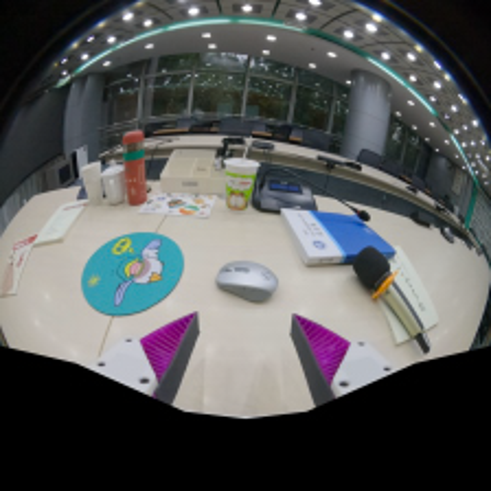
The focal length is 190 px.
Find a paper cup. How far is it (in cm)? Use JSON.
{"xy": [240, 183], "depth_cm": 45.6}
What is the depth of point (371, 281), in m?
0.30
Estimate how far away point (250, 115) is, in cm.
417.3
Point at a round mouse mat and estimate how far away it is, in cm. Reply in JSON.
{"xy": [132, 272], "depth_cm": 30.1}
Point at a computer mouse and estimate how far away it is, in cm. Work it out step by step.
Location: (248, 279)
Edges: (221, 269), (274, 290)
Size in pixels = sqrt((274 - 221)^2 + (290 - 269)^2) = 57 px
True size ≈ 9.1 cm
Depth = focal length * true size / size in pixels = 190 * 9.1 / 57 = 30.3 cm
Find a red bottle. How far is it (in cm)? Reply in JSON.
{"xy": [134, 167], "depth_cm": 44.0}
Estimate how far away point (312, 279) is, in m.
0.35
